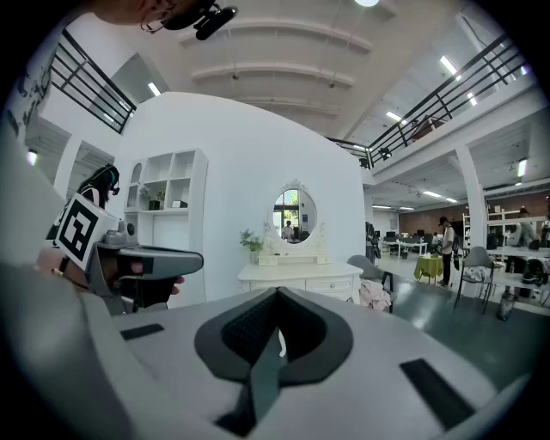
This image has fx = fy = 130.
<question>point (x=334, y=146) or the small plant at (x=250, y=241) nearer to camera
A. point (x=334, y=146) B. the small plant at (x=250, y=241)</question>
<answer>B</answer>
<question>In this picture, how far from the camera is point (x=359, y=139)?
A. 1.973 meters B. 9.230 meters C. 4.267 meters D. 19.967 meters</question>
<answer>C</answer>
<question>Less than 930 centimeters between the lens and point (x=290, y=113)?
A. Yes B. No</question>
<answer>A</answer>
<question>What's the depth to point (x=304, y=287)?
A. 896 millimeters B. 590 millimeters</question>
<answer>A</answer>
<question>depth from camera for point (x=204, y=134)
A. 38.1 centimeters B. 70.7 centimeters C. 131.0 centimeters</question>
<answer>C</answer>
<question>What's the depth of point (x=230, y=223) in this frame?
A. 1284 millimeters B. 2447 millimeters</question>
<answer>A</answer>
